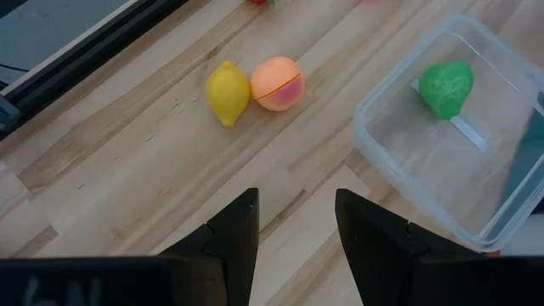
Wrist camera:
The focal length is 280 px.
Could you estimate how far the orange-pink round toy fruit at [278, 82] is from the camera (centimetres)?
25.6 centimeters

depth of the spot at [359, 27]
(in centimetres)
32.3 centimeters

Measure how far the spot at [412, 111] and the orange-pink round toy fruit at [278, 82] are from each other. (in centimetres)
16.6 centimeters

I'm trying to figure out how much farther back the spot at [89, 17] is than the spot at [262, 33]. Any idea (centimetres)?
81.2 centimeters

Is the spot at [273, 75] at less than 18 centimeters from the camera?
nope

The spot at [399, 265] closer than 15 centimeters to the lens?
yep

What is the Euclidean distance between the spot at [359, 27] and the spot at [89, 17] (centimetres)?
124.7 centimeters

